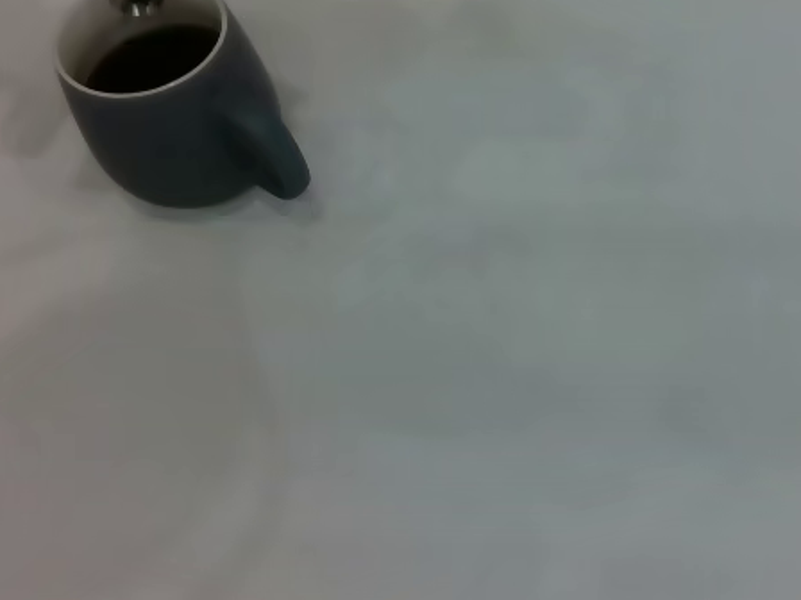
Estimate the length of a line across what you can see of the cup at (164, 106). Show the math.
True size ≈ 9.6 cm
Edge pixels: (87, 139), (261, 65)
Apparent size = √((261 − 87)² + (139 − 65)²) = 189 px
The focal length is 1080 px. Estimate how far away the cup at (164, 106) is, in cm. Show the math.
Distance from the camera = focal length × true size ÷ apparent size = 1080 × 9.6 ÷ 189 = 54.9 cm
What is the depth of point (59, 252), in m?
0.62
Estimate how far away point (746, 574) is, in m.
0.54
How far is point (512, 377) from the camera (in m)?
0.59
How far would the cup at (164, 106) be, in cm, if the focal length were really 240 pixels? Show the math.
Distance from the camera = focal length × true size ÷ apparent size = 240 × 9.6 ÷ 189 = 12.2 cm
